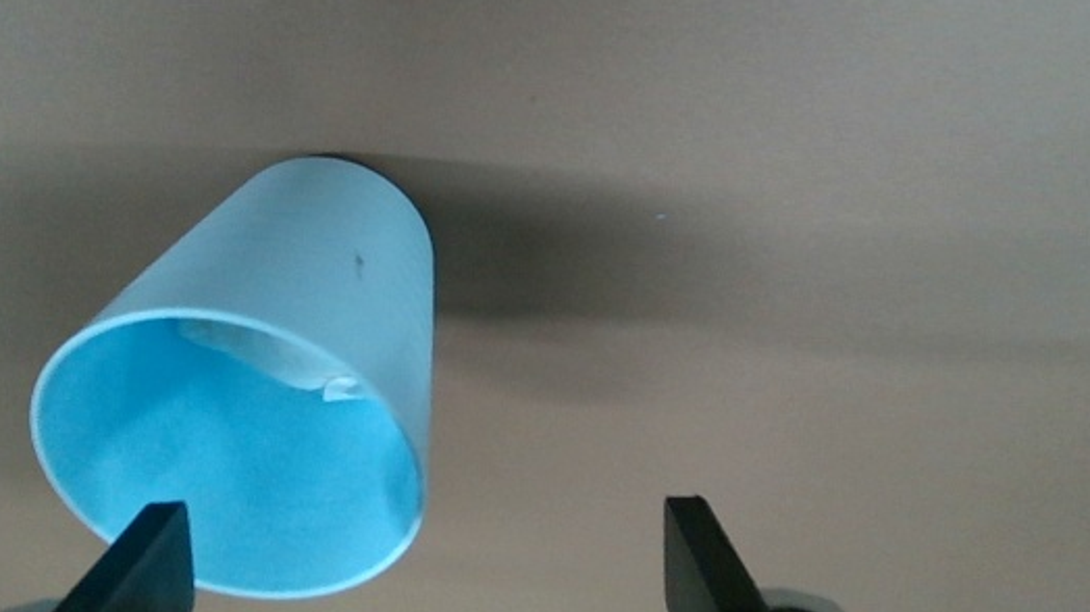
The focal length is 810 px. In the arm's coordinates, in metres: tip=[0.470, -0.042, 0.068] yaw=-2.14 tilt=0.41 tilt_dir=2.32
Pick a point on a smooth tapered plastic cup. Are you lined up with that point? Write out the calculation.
Smooth tapered plastic cup: at (250, 384)
Spot straight below the gripper: (469, 302)
Offset right in the image ≈ -0.053 m
Offset up in the image ≈ -0.006 m
Image right, in the arm's axes = (cos(yaw), sin(yaw)) = (cos(-2.14), sin(-2.14)) = (-0.539, -0.842)
Image up, in the arm's axes = (-sin(yaw), cos(yaw)) = (0.842, -0.539)
Move = offset right × image right + offset up × image up = -0.053 × (-0.539, -0.842) + (-0.006) × (0.842, -0.539) = (0.024, 0.048) m
New position = tip + move = (0.470, -0.042) + (0.024, 0.048) = (0.494, 0.006) m
Length of the move = √(0.024² + 0.048²) = 0.054 m
Lined up (within 0.02 m)? 0.054 ≥ 0.02, so no
